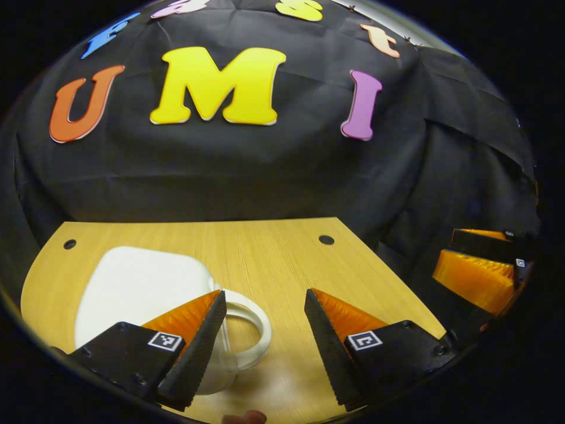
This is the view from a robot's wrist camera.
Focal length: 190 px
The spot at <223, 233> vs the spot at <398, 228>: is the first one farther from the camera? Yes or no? no
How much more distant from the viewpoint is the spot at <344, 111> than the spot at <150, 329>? 42.3 cm
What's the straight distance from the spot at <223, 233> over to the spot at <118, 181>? 37.4 cm
